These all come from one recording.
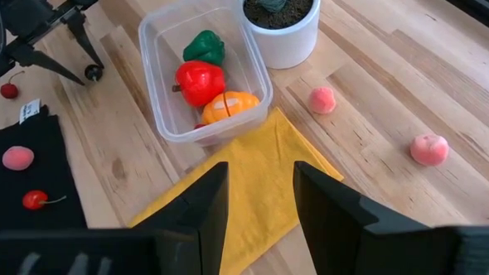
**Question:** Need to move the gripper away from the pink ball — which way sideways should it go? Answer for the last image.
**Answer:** right

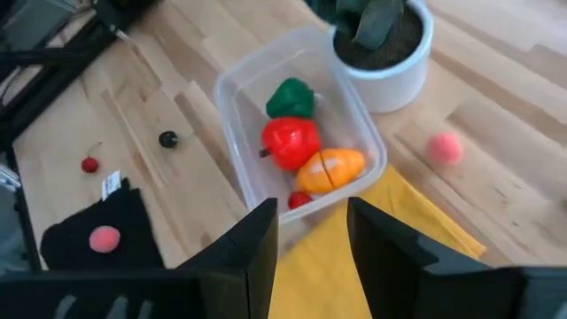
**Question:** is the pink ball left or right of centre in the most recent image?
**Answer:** right

